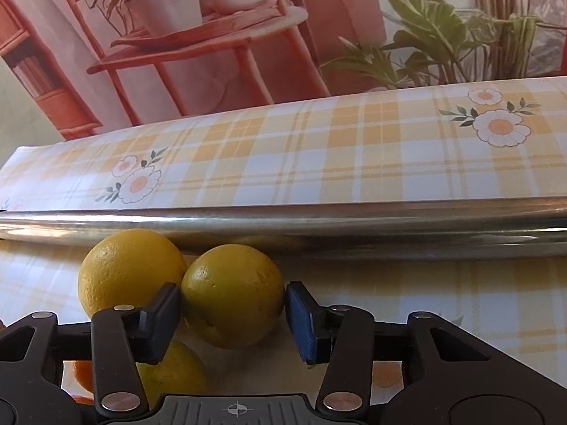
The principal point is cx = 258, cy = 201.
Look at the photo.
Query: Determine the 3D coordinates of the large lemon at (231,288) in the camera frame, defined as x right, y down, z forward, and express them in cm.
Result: (-0.1, 3.0, 12.9)
